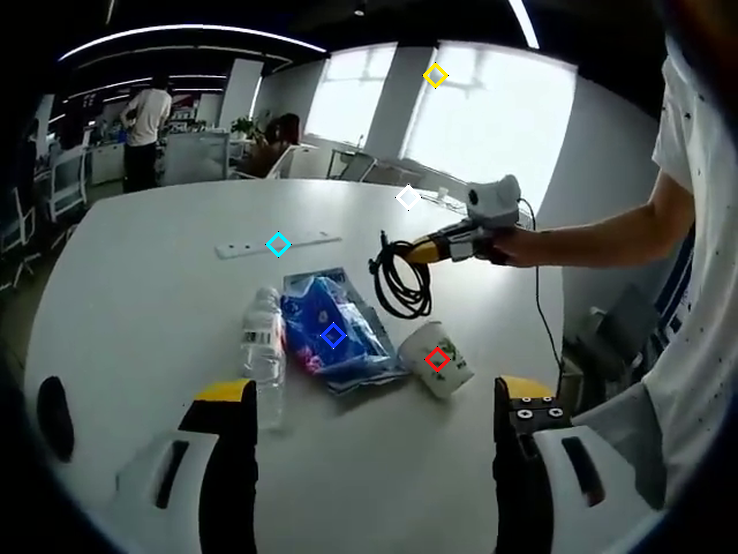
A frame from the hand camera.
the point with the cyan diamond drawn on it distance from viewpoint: 48.1 centimeters
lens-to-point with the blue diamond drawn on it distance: 27.4 centimeters
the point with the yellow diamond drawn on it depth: 218.6 centimeters
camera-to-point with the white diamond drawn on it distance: 132.2 centimeters
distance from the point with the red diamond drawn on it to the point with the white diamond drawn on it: 119.5 centimeters
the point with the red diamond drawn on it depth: 25.9 centimeters
